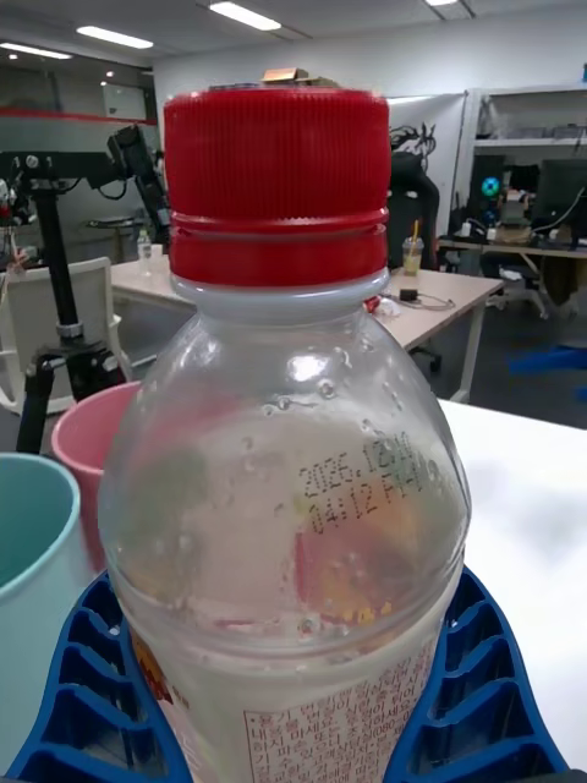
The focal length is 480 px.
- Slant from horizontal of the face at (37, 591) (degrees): 79 deg
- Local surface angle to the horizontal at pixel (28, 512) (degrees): 89 deg
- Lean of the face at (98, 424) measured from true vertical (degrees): 5 deg
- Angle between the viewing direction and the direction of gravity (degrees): 68 deg
